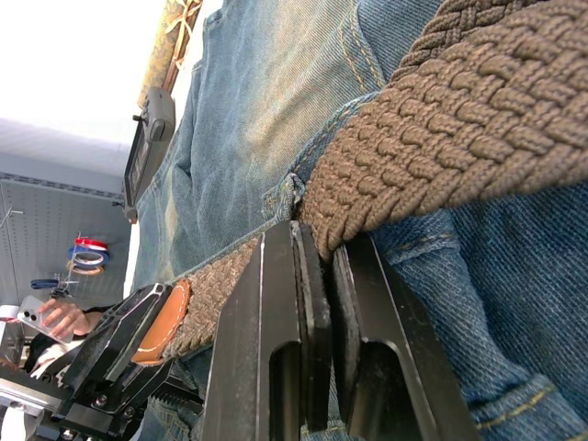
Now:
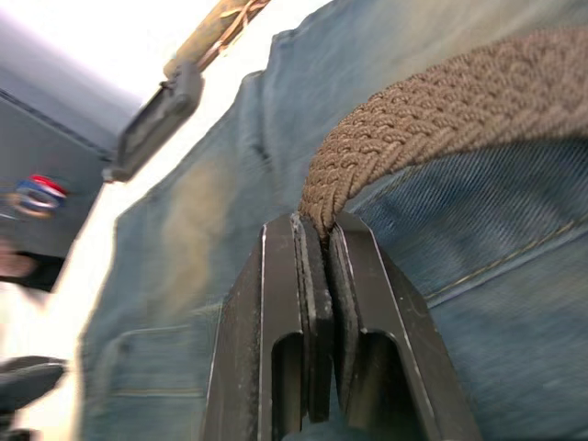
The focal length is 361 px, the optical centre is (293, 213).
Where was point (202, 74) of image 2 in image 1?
[171, 94]
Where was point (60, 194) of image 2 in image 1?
[102, 248]
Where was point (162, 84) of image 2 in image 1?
[135, 117]
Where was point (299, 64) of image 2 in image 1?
[230, 51]
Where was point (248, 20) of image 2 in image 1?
[191, 26]
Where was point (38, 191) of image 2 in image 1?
[86, 252]
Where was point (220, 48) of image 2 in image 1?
[177, 63]
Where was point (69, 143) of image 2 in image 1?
[92, 201]
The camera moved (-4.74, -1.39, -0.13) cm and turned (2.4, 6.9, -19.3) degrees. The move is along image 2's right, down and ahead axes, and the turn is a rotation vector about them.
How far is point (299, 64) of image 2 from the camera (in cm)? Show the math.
Match in image 1: (230, 51)
Lens distortion: small
Without the rotation = (230, 51) rotated by (-2.4, -6.9, 19.3) degrees = (242, 47)
Parallax in x = 242 − 299 = -57 px
Pixels from centre = 242 − 293 = -51 px
Depth = (focal length × move right − pixels from centre × move ahead) / parallax = (361 × (-4.74) − (-51) × (-0.13)) / (-57) = (-1711.14 − 6.63) / (-57) = -1717.77 / (-57) = 30.1 cm
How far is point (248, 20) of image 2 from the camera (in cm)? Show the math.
Match in image 1: (191, 26)
Lens distortion: small
Without the rotation = (191, 26) rotated by (-2.4, -6.9, 19.3) degrees = (213, 9)
Parallax in x = 213 − 248 = -35 px
Pixels from centre = 213 − 293 = -80 px
Depth = (focal length × move right − pixels from centre × move ahead) / parallax = (361 × (-4.74) − (-80) × (-0.13)) / (-35) = (-1711.14 − 10.4) / (-35) = -1721.54 / (-35) = 49.2 cm
